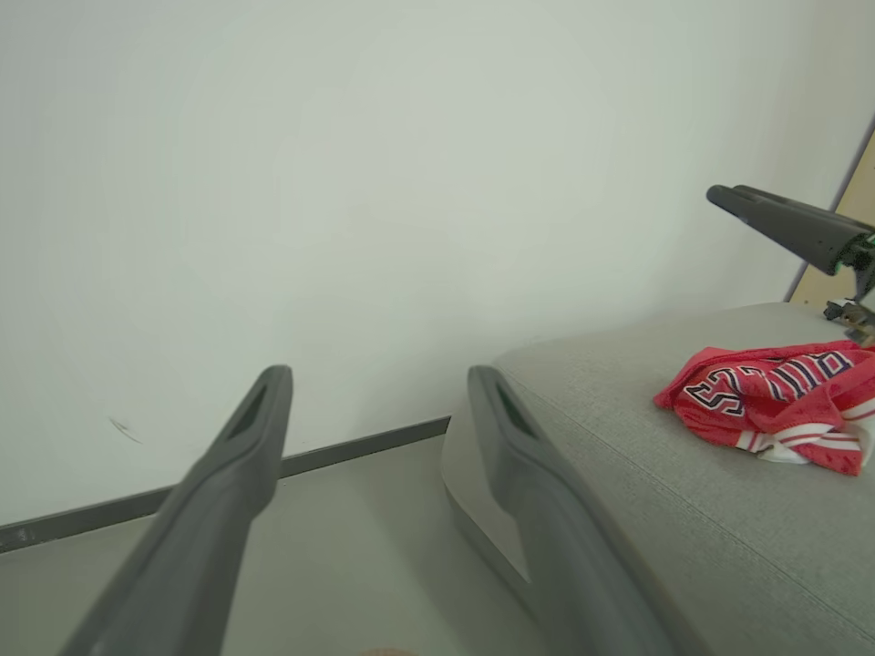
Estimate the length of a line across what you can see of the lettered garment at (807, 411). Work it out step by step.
Real size ≈ 12.0 cm
Opposite edges: (804, 344), (811, 463)
Apparent size = sqrt((811 - 804)^2 + (463 - 344)^2) = 119 px
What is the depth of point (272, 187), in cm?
60.9
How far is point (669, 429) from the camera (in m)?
0.48
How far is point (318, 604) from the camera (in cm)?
63.0
